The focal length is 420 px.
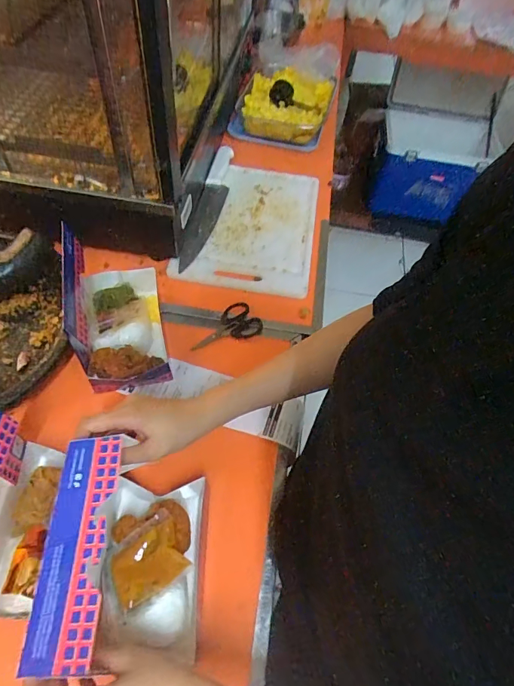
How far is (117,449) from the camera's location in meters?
0.387

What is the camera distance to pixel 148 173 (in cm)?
68.0

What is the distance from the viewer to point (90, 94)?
696 millimetres

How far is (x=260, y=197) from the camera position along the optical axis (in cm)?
84.9

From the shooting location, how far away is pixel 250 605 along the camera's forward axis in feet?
1.603

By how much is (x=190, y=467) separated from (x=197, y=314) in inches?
9.95

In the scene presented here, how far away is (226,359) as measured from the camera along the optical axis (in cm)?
65.1

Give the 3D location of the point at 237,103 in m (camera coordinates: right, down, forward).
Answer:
(-0.046, -0.571, 1.001)

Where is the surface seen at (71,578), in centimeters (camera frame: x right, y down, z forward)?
(-14.6, 18.5, 33.0)

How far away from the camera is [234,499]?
1.760 feet

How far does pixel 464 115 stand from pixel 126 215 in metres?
1.727

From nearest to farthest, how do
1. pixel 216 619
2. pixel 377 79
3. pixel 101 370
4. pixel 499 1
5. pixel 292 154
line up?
1. pixel 216 619
2. pixel 101 370
3. pixel 292 154
4. pixel 499 1
5. pixel 377 79

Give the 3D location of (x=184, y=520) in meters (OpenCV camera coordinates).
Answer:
(-0.082, 0.199, 0.471)

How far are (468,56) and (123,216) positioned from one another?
4.245 feet

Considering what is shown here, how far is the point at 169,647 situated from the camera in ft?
1.358

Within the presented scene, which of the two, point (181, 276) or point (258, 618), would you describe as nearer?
point (258, 618)

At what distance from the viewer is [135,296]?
25.49 inches

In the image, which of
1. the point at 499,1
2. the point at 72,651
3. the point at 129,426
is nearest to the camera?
the point at 72,651

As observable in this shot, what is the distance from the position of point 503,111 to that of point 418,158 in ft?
1.329

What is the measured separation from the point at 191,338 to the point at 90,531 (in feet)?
1.137

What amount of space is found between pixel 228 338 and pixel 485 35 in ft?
4.549

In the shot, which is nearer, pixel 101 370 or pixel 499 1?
pixel 101 370

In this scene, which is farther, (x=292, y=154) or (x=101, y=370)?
(x=292, y=154)
